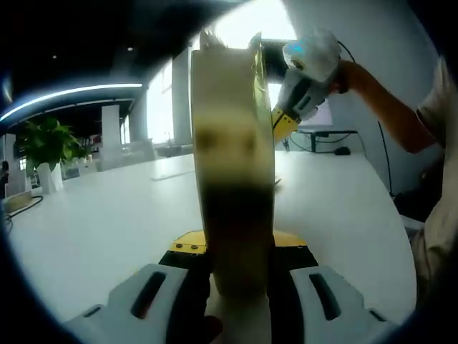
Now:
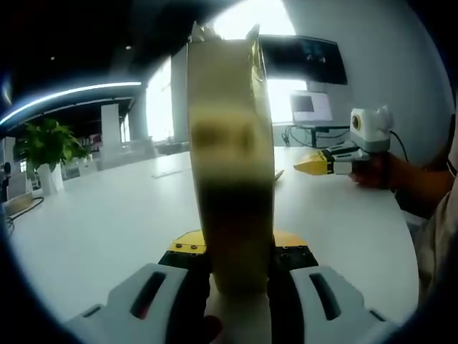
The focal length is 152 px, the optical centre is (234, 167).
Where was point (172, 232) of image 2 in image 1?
[172, 233]
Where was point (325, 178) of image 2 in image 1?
[325, 182]
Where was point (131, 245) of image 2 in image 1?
[131, 245]
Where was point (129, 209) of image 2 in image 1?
[129, 210]
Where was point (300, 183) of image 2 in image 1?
[300, 186]
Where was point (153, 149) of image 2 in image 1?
[153, 151]
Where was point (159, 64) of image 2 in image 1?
[161, 66]
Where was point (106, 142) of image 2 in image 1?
[106, 143]
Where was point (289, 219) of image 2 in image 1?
[289, 222]
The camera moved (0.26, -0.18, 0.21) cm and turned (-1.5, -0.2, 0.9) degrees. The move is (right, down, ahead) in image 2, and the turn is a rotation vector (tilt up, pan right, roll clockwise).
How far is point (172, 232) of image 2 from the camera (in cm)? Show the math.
Match in image 1: (172, 233)
Lens distortion: too large to triangulate
Estimated depth ≈ 16.8 cm
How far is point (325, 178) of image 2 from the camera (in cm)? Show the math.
Match in image 1: (325, 182)
Lens distortion: too large to triangulate
Estimated depth ≈ 30.7 cm
